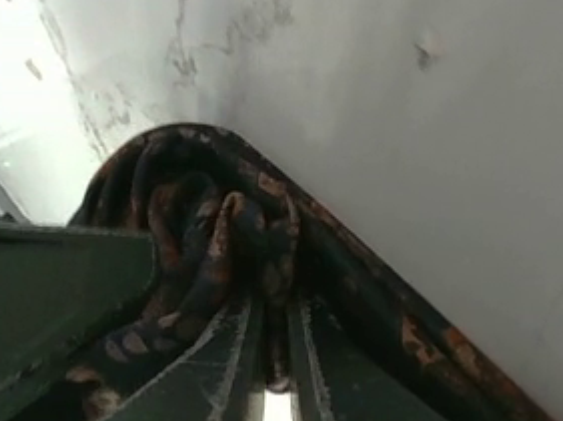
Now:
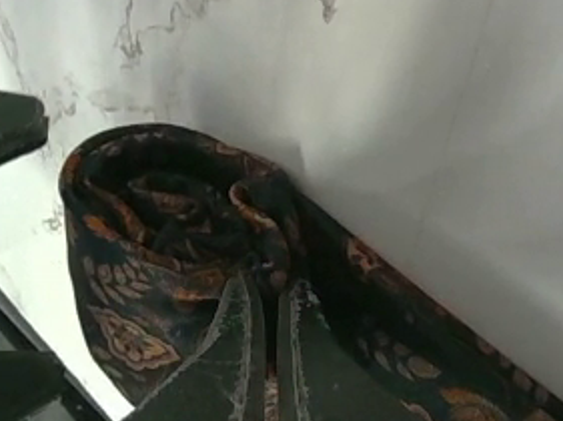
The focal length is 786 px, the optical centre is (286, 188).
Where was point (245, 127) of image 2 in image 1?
[318, 173]
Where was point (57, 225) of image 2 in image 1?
hidden
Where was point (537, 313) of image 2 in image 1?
out of view
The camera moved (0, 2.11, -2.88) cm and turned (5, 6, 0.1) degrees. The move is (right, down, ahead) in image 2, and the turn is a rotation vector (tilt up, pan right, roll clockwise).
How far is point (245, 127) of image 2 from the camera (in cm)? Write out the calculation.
Match in image 1: (318, 173)
Lens distortion: small
With the camera's turn undone = (318, 173) rotated by (-5, -6, -0.1) degrees = (236, 242)
Parallax in y = 242 - 127 = 115 px
Pixels from centre = 242 - 188 = 54 px
Depth = (focal length * move down - pixels from centre * move ahead) / parallax = (786 * 2.11 - 54 * (-2.88)) / 115 = (1658.46 - (-155.52)) / 115 = 1813.98 / 115 = 15.8 cm
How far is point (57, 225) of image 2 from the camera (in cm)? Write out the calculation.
Match in image 1: hidden, so can't triangulate
Depth ≈ 26.7 cm
